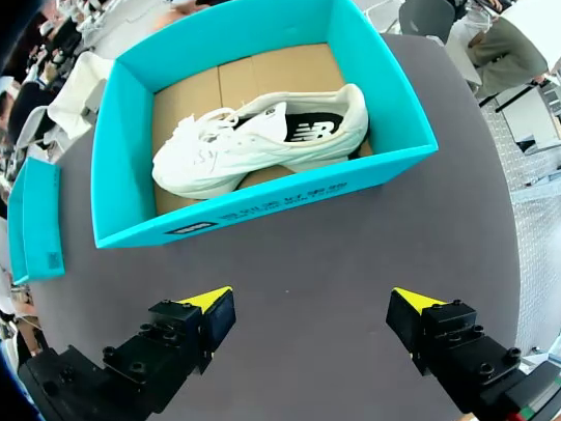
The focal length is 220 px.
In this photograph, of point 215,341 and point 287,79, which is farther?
point 287,79

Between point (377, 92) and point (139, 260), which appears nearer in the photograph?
point (377, 92)

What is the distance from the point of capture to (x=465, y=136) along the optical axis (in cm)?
29.0

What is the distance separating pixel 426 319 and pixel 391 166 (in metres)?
0.158

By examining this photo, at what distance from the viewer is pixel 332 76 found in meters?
0.314

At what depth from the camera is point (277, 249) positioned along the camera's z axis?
301 mm

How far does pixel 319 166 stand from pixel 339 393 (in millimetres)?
371

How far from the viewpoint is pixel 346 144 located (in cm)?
21.9

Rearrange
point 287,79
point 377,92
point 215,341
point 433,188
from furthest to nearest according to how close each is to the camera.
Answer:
point 287,79, point 433,188, point 377,92, point 215,341

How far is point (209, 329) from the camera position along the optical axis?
83 millimetres

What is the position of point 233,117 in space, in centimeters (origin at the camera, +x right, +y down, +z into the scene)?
(-5.4, -10.2, 22.4)

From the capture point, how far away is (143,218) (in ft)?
0.918

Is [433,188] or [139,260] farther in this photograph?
[139,260]

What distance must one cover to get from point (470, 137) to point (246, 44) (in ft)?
1.499

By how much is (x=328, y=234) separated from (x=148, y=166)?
0.309 metres

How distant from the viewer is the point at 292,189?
179 mm

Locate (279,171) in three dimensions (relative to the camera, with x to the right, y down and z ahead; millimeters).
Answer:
(-2, -55, 307)

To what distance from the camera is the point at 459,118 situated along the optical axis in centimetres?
29.4

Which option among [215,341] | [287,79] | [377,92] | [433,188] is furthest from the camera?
[287,79]

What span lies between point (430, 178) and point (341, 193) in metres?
0.160

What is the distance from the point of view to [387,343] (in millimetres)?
270

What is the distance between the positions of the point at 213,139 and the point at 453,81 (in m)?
0.498

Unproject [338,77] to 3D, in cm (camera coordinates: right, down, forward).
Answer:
(9.1, -22.8, 31.3)
